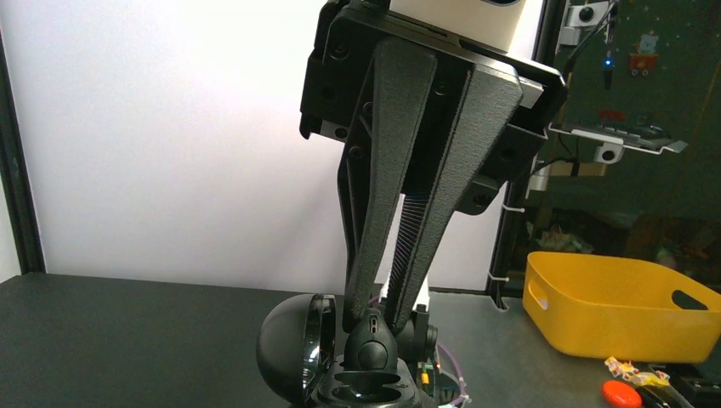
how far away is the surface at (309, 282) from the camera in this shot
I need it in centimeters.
80.3 cm.
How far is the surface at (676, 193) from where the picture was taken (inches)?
99.5 in.
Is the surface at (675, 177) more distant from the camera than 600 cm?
Nope.
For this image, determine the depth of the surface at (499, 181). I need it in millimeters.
168 mm.
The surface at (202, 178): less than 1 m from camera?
Yep.
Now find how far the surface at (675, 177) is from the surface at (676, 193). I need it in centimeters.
12.2 cm.
